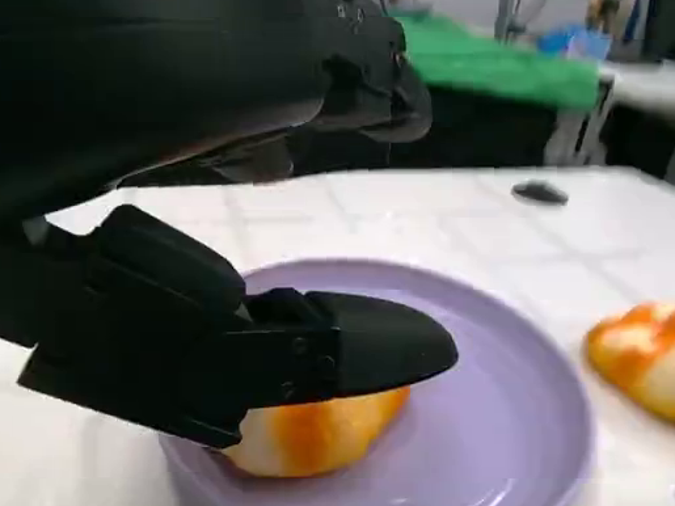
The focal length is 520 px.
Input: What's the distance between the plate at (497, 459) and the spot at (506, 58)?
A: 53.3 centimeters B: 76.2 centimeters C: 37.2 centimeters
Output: B
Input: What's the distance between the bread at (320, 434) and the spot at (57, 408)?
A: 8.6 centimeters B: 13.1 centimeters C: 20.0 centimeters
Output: B
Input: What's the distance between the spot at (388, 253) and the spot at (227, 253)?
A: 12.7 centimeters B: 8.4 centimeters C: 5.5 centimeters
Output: A
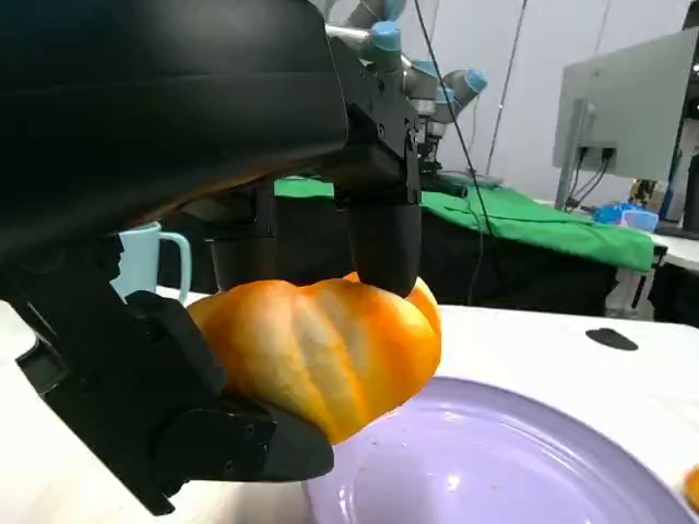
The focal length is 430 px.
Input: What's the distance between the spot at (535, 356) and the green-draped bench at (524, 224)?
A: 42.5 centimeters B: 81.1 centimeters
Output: A
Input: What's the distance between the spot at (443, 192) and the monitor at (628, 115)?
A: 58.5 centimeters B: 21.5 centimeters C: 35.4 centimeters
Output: A
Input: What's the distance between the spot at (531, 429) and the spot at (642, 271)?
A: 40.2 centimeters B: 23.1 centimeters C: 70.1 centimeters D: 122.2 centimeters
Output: C
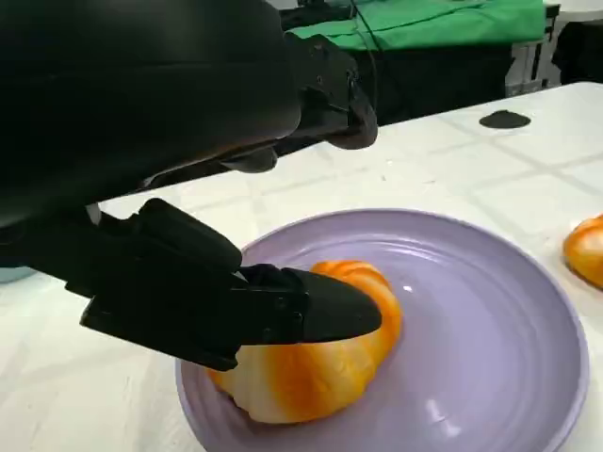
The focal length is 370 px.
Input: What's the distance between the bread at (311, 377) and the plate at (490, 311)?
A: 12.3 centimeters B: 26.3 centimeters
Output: A
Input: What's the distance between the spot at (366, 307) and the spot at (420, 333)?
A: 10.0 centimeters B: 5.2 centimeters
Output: A
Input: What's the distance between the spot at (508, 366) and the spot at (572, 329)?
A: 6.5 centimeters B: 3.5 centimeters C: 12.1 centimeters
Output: B
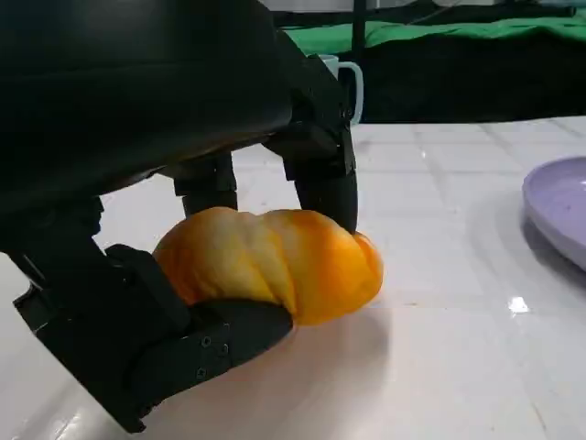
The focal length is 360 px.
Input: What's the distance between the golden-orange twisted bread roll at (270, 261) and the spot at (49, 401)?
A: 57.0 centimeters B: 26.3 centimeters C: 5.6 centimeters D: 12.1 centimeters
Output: D
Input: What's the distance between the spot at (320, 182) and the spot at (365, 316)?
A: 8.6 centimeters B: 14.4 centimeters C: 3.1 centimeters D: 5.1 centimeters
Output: A
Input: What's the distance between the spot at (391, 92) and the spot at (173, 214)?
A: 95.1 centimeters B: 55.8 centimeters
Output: B
